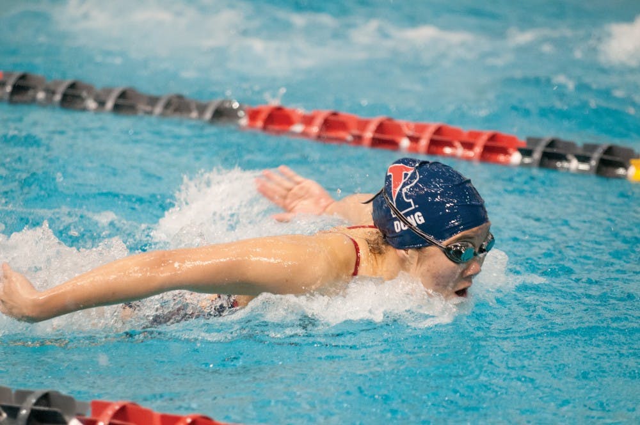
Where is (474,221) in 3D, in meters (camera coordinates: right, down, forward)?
(0.62, 0.03, 5.93)

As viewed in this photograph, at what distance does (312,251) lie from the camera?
5.80 metres

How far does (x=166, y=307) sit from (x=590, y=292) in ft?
7.32

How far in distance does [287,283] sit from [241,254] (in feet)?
0.92

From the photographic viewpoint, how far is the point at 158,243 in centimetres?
825

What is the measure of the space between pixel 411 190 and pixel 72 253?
2155 millimetres

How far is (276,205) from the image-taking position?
28.8 ft

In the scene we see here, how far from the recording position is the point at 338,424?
5.18 metres

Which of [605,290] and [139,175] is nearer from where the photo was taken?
[605,290]

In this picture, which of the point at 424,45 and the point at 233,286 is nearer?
the point at 233,286

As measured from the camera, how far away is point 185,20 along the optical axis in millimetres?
20109

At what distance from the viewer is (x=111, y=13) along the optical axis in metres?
20.2

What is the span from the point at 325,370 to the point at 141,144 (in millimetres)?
6153

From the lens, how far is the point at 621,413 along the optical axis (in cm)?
544

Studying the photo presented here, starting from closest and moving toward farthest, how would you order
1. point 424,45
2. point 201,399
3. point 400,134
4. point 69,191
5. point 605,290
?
point 201,399 → point 605,290 → point 69,191 → point 400,134 → point 424,45

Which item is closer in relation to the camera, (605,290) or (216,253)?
(216,253)

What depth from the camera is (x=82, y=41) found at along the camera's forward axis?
18.3 meters

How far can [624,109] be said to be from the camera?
1470 cm

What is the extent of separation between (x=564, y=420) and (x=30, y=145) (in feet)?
22.2

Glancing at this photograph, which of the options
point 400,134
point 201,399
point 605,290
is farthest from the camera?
point 400,134

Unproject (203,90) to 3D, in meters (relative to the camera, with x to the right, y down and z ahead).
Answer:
(-1.23, -1.28, 15.48)

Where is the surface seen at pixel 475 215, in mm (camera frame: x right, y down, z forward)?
(631, 12, 5953)

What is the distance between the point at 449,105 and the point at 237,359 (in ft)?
29.7
